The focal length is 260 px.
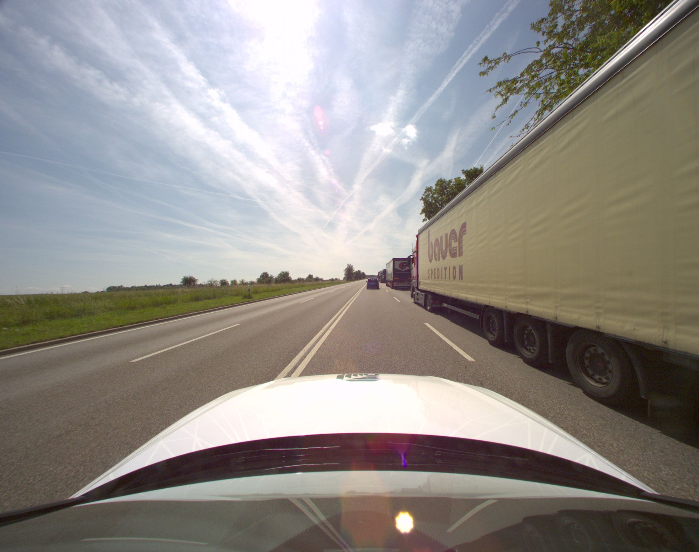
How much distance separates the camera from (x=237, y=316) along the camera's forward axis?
1102cm

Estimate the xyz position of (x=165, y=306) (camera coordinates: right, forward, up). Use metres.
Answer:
(-9.13, 12.66, -1.52)

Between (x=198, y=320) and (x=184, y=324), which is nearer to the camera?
(x=184, y=324)

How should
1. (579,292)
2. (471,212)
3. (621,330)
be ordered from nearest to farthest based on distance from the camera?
(621,330), (579,292), (471,212)

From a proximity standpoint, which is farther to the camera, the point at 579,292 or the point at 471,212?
the point at 471,212

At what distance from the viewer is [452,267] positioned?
27.5 ft

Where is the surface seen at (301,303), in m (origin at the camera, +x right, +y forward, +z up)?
(-3.34, 16.61, -1.81)

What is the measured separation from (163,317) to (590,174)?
1283 cm

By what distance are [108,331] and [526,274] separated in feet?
35.9

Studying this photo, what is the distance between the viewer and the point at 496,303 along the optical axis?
17.9 ft

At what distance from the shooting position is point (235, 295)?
19658 millimetres

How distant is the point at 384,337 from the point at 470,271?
2856mm

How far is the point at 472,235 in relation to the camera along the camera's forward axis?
21.9 feet

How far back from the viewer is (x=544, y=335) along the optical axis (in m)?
4.19

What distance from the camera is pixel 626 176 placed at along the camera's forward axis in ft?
9.00

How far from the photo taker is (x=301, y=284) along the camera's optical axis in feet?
126

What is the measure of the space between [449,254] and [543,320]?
15.3 feet

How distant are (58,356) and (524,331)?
9364 millimetres

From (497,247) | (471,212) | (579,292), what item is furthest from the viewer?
(471,212)

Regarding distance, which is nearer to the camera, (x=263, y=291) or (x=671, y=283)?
(x=671, y=283)

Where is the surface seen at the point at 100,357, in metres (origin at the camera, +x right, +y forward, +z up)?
(-5.21, 5.36, -1.68)

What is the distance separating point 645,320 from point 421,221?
79.8 feet

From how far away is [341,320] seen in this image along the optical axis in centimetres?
943
